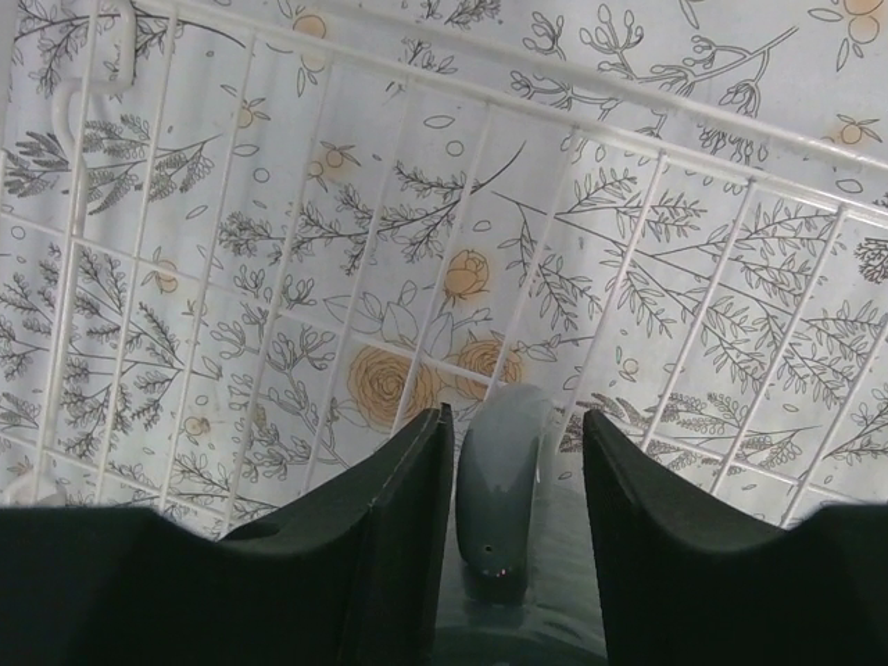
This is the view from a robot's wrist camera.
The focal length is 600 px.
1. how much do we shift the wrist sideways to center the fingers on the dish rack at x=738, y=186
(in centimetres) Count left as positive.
-8.0
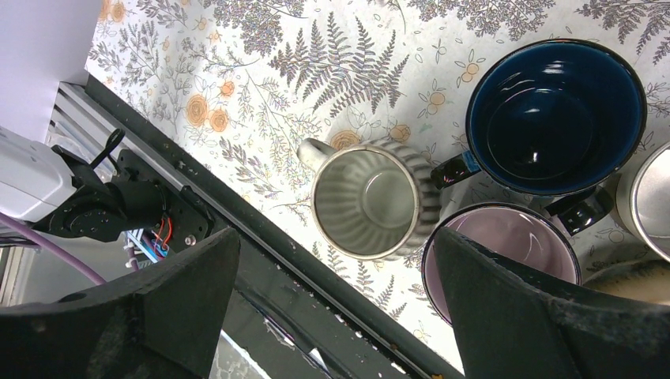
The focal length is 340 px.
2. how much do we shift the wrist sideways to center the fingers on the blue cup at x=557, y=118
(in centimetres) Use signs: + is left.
-16.6
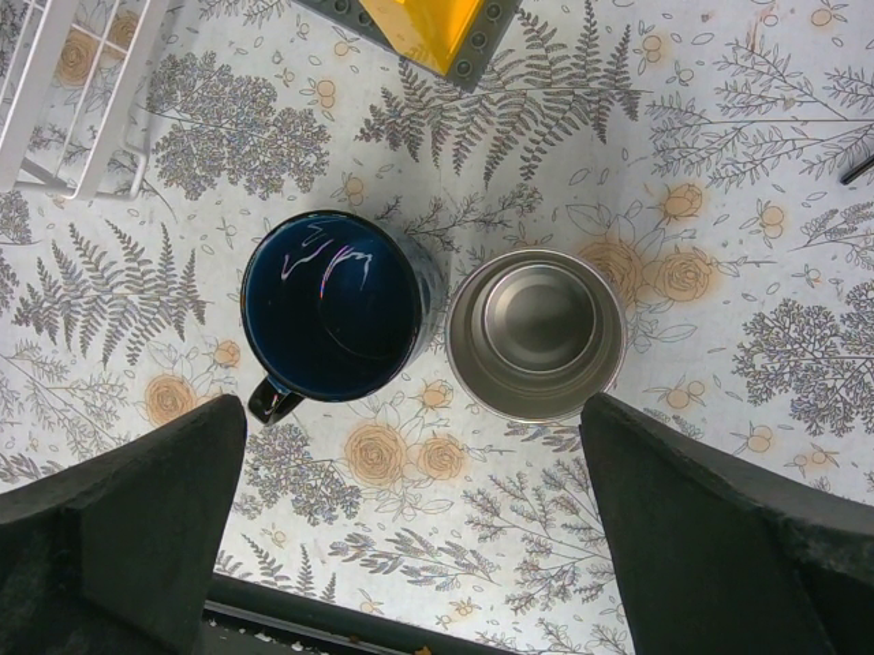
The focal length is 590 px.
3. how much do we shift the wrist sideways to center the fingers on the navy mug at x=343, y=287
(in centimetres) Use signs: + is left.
+4.2
